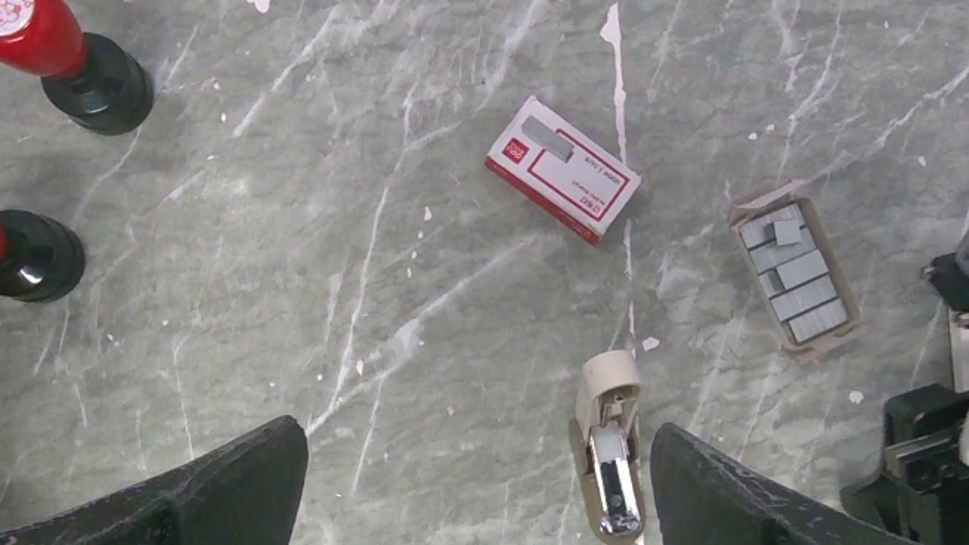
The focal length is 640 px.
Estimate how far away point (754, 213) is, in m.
0.327
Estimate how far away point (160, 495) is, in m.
0.095
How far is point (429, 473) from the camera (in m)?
0.314
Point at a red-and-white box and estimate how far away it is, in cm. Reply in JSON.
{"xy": [566, 173], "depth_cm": 30.7}
